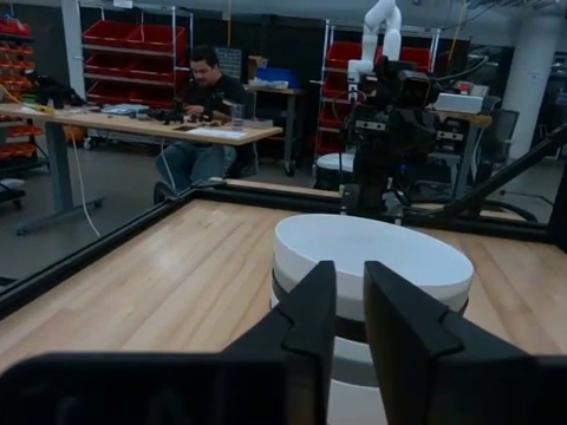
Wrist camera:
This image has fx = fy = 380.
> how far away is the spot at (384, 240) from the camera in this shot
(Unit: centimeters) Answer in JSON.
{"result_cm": 30.3}
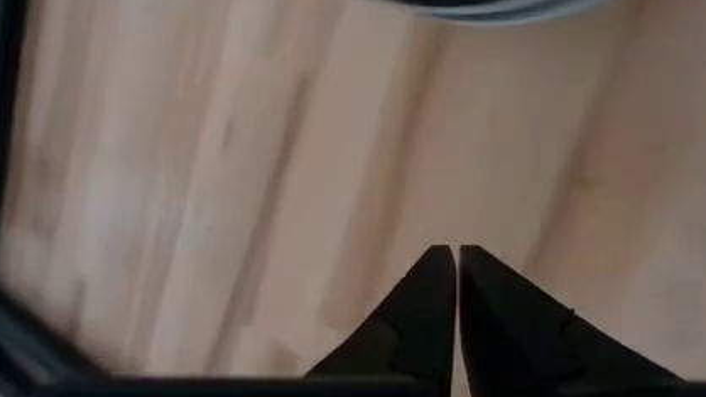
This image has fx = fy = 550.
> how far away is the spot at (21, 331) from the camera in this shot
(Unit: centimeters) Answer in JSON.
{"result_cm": 44.4}
